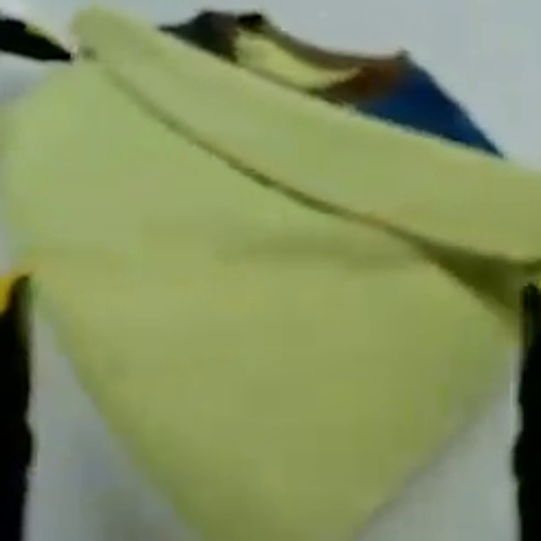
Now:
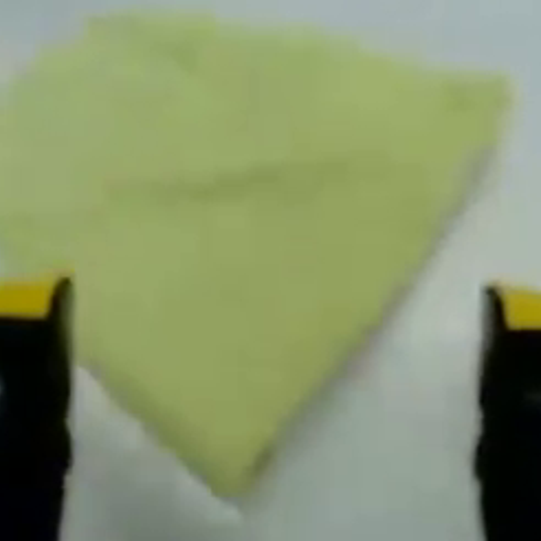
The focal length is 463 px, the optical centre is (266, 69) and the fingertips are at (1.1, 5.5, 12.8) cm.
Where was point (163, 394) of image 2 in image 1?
[200, 471]
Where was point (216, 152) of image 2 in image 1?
[280, 188]
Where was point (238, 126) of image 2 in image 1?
[305, 159]
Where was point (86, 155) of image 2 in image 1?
[137, 167]
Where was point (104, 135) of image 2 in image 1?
[157, 145]
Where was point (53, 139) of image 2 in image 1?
[101, 142]
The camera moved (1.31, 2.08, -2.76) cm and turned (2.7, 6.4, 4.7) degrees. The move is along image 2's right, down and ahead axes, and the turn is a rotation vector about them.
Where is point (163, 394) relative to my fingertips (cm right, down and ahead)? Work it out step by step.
Match in image 1: (200, 471)
Lens distortion: too large to triangulate
Depth by eye ≈ 13.5 cm
Right of the camera ≈ -3.7 cm
Down from the camera ≈ 11.8 cm
From the fingertips = (right, down, depth) - fingertips = (-3.7, 11.8, 13.5) - (1.1, 5.5, 12.8) = (-4.8, 6.3, 0.7) cm
Would the fingertips close on that exact spot? no
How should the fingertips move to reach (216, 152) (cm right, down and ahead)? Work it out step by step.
Match in image 1: (280, 188)
Lens distortion: small
Corrected for the turn = (280, 188) rotated by (-2.7, -6.4, -4.7) degrees = (239, 212)
Disparity in y = 212 - 152 = 60 px
Pixels from centre = 212 - 69 = 143 px
Depth = (focal length * move down - pixels from centre * move ahead) / disparity = (463 * 2.08 - 143 * (-2.76)) / 60 = (963.04 - (-394.68)) / 60 = 1357.72 / 60 = 22.6 cm
Right of the camera = (x - centre x) * depth / focal length = (216 - 266) * 22.6 / 463 = -2.4 cm
Down from the camera = (y - centre y) * depth / focal length = (152 - 69) * 22.6 / 463 = 4.1 cm
From the fingertips = (right, down, depth) - fingertips = (-2.4, 4.1, 22.6) - (1.1, 5.5, 12.8) = (-3.5, -1.4, 9.8) cm
Would the fingertips close on that exact spot? no
